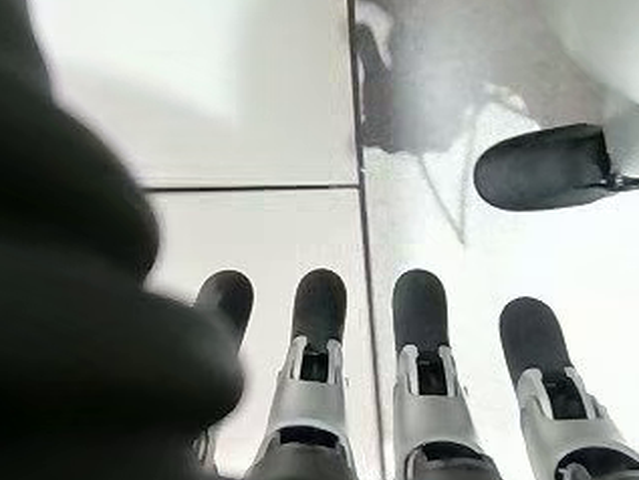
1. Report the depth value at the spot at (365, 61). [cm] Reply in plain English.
The camera is 58.7 cm from the spot at (365, 61).
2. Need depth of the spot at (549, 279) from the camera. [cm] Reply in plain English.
Roughly 55.4 cm from the viewpoint.
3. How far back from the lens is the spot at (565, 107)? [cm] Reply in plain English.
I'd say 53.7 cm.
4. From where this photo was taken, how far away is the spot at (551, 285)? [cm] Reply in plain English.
Roughly 55.4 cm.
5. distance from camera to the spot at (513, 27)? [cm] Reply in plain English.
Around 54.6 cm.
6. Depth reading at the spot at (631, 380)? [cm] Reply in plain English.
About 53.9 cm.
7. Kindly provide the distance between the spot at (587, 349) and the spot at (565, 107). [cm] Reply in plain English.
21.9 cm
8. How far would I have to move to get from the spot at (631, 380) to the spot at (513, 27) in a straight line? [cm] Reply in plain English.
Roughly 33.4 cm.
